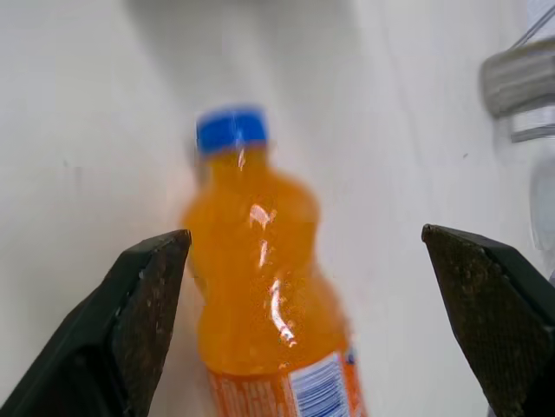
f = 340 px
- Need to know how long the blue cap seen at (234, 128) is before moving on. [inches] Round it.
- About 1 in.
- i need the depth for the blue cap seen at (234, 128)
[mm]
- About 137 mm.
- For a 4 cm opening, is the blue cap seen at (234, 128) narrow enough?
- Yes.
